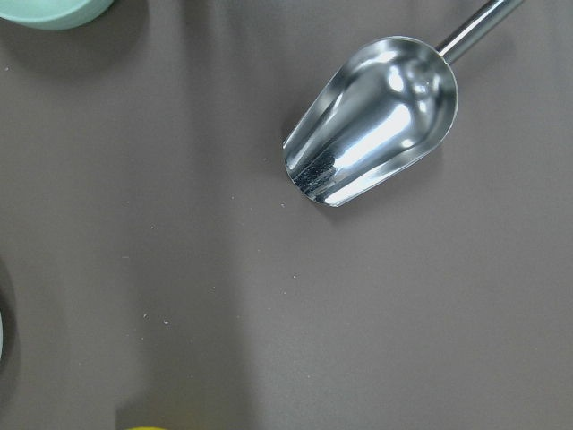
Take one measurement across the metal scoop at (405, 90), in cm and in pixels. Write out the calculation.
Actual size ≈ 9.2 cm
Opposite edges: (361, 49), (449, 131)
Apparent size = √((449 − 361)² + (131 − 49)²) = 120 px
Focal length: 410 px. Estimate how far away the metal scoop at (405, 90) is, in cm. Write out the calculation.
Depth = focal length × actual size / apparent size = 410 × 9.2 / 120 = 31.4 cm
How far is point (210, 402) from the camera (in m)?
0.36
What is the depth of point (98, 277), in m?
0.36
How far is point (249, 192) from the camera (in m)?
0.36
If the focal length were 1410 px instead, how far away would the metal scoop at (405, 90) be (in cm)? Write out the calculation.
Depth = focal length × actual size / apparent size = 1410 × 9.2 / 120 = 108.1 cm
